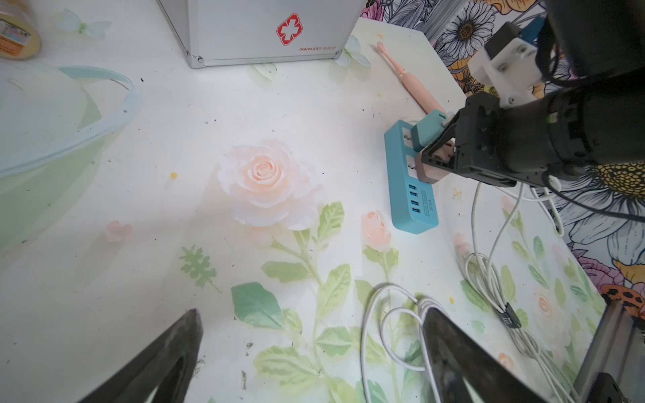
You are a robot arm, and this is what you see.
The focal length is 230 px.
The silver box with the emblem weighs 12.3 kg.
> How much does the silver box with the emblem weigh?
12.3 kg
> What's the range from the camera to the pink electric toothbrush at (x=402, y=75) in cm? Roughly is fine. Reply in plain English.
That's 47cm.
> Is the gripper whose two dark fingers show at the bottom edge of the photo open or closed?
It is open, with its two fingers spread well apart.
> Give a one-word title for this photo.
Tabletop
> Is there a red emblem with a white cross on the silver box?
Yes, the silver box has a red emblem with a white cross on it.
